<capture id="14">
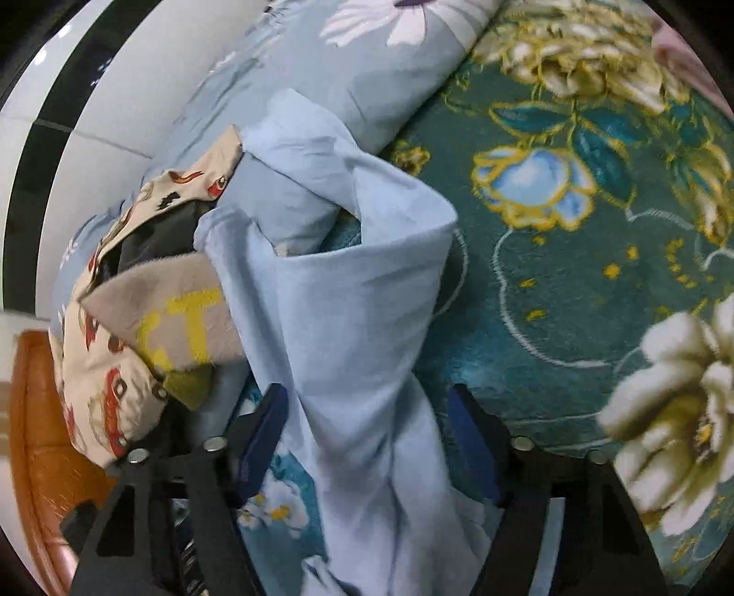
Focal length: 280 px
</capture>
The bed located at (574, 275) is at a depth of 12.7 centimeters.
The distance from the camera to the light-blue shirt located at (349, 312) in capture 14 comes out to 11.3 centimeters.
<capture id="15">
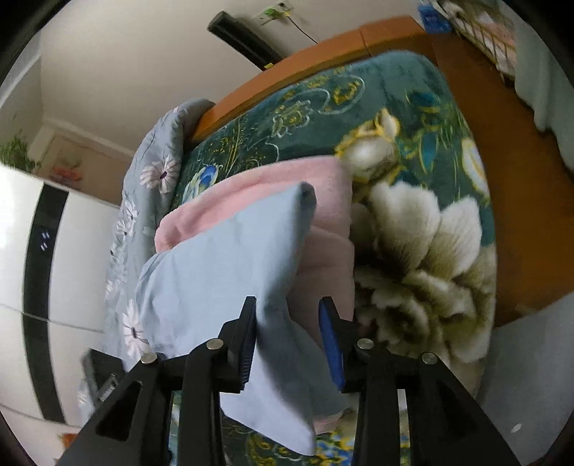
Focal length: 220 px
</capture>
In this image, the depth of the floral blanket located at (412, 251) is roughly 17.2 centimeters.
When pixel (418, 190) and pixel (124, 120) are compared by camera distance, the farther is pixel (124, 120).
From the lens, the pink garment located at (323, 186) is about 17.6 centimeters away.
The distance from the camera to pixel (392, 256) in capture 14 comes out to 10.5 centimeters.
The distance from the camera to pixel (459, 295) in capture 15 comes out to 13.9 centimeters.
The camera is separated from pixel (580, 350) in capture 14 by 12.2 centimeters.
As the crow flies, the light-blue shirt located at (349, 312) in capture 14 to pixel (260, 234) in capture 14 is 13.7 centimeters.
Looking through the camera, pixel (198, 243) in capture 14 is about 18.4 centimeters away.
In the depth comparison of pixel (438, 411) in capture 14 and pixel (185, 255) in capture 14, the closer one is pixel (438, 411) in capture 14.
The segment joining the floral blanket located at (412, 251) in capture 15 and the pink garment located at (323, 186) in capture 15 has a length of 9.7 centimeters.
